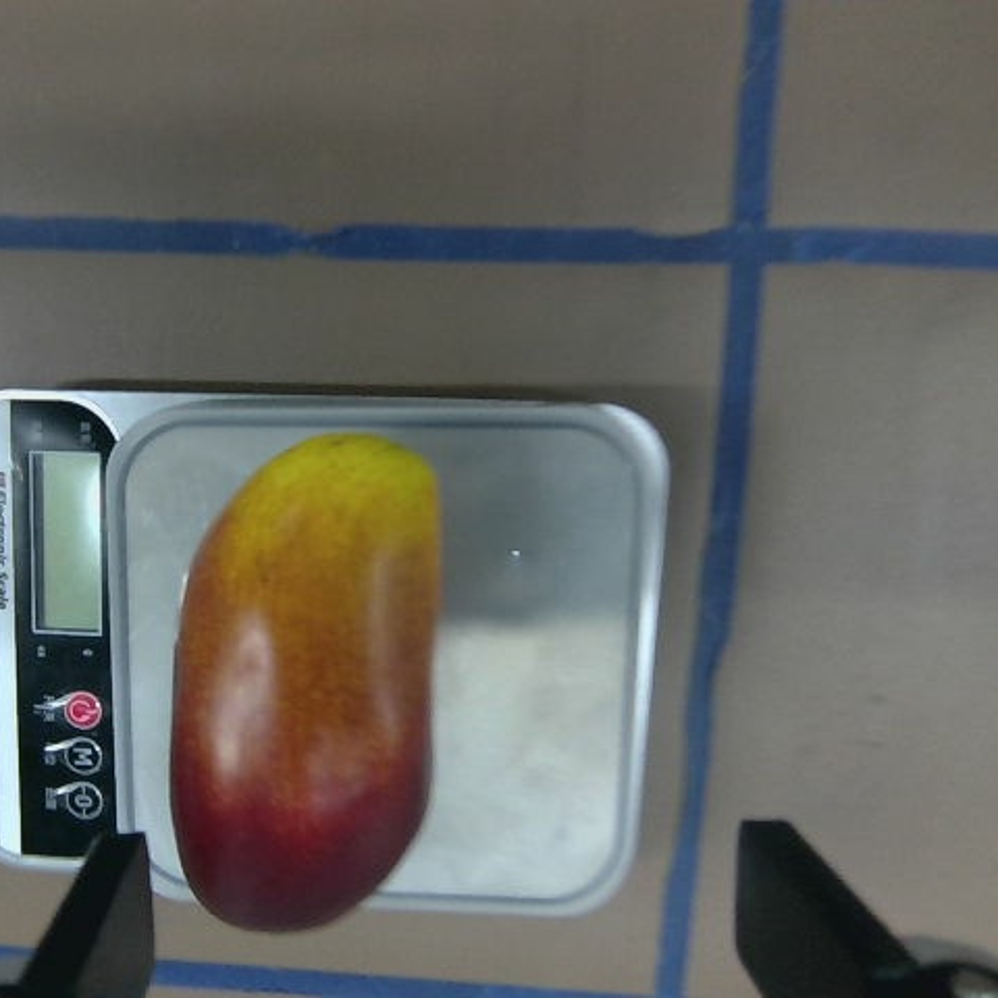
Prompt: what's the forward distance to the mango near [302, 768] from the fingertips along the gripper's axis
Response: 4.5 centimetres

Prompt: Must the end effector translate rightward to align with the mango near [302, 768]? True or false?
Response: False

